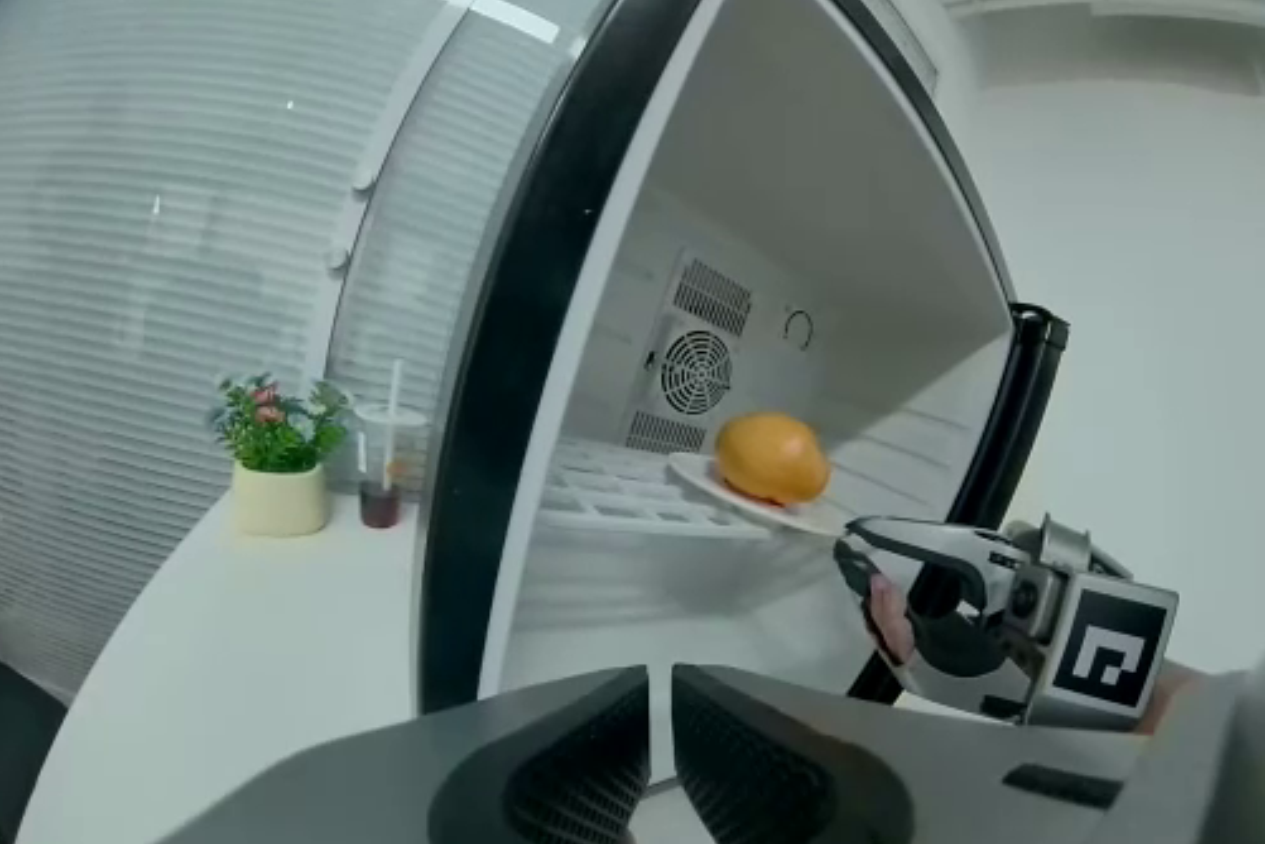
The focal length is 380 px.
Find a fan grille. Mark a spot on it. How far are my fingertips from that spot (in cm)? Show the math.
Where the fingertips would meet: at (694, 648), depth ≈ 11.0 cm
Fan grille: at (695, 375), depth ≈ 36.3 cm
Ahead = object depth − fingertip depth = 36.3 − 11.0 = 25.3 cm
Right of the fingertips ≈ 1.9 cm
Down from the fingertips ≈ -14.8 cm
Straight-line distance = √(ahead² + right² + down²) = √(25.3² + 1.9² + (-14.8)²) = 29.4 cm
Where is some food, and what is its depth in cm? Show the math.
Location: (766, 456)
Edges: (719, 445), (830, 470)
Apparent size = √((830 − 719)² + (470 − 445)²) = 114 px
True size ≈ 8.2 cm
Depth = focal length × true size ÷ apparent size = 380 × 8.2 ÷ 114 = 27.3 cm
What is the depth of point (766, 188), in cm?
23.4
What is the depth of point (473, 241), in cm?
46.1
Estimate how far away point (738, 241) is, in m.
0.332
